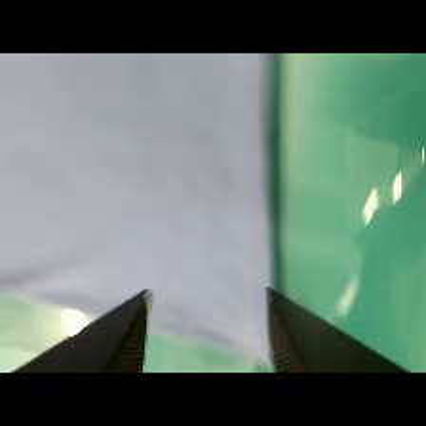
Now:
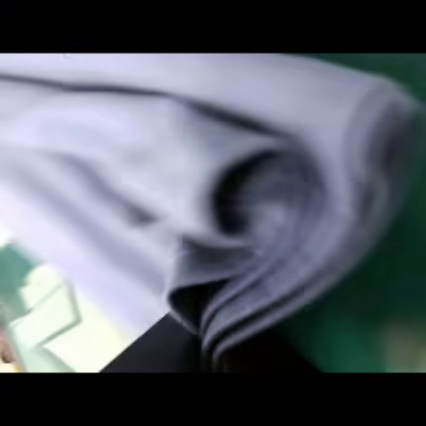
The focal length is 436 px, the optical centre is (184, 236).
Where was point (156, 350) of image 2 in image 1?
on the gripper
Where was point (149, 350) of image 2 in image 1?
on the gripper
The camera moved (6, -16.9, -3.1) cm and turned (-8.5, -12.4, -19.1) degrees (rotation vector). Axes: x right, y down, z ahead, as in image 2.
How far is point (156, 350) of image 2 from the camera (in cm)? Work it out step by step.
Match in image 1: it moves with the camera, so can't triangulate
Depth ~ 11.4 cm
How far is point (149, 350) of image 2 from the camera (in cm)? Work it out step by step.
Match in image 1: it moves with the camera, so can't triangulate
Depth ~ 11.4 cm
